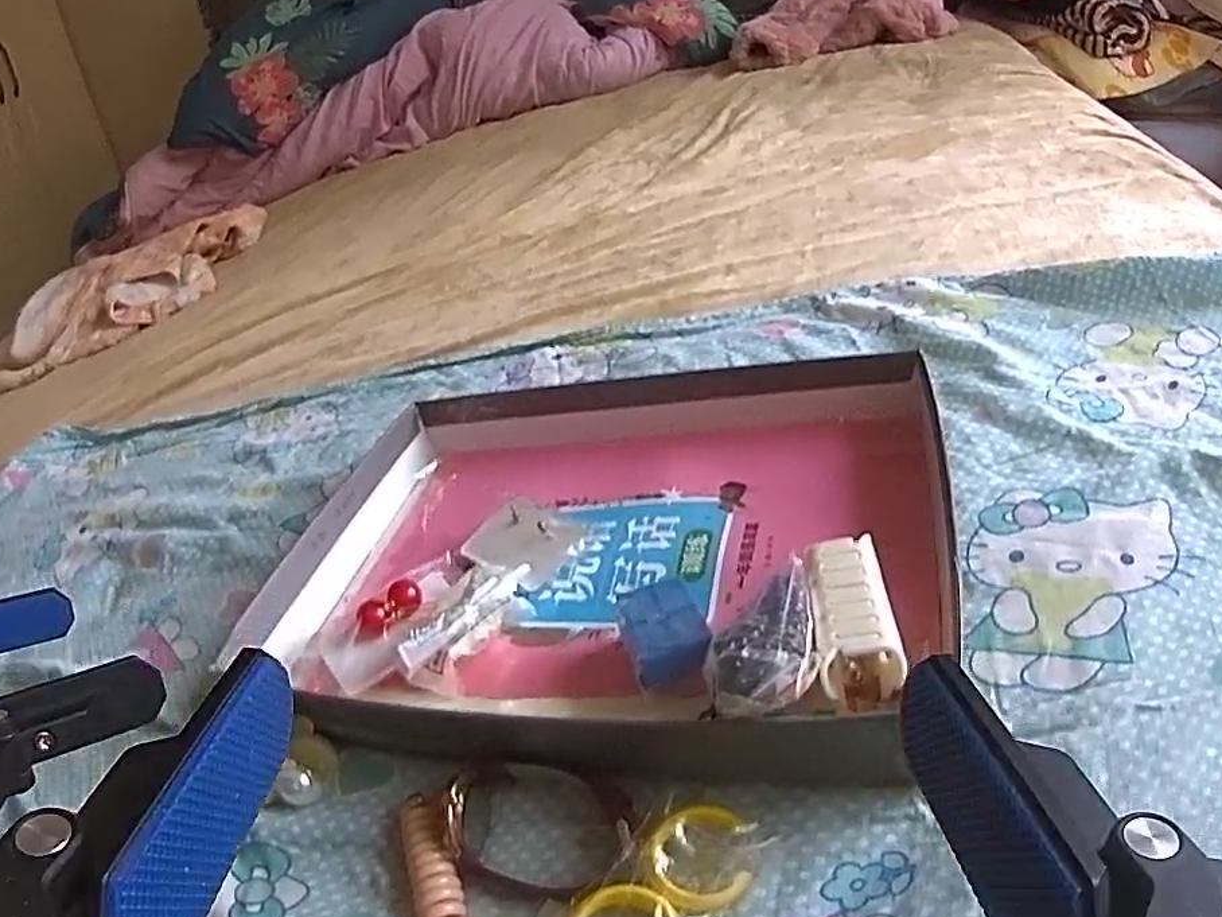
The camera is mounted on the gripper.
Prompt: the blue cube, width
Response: ~32 millimeters

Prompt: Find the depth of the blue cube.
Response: ~310 millimeters

